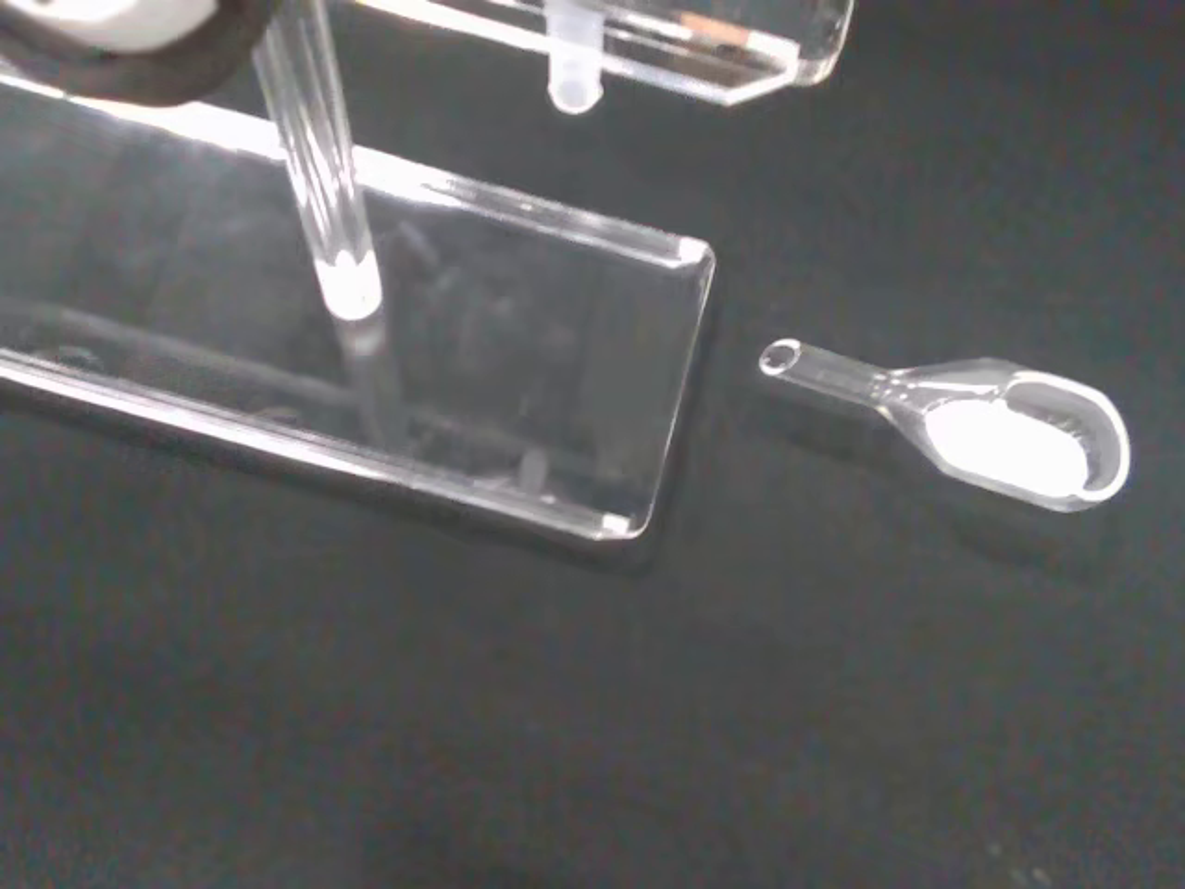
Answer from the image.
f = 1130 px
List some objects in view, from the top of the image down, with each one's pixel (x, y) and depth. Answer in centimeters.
white plastic tube: [299, 75]; 23.0 cm
clear acrylic stand: [287, 291]; 33.1 cm
clear glass weighing funnel: [1050, 441]; 32.8 cm

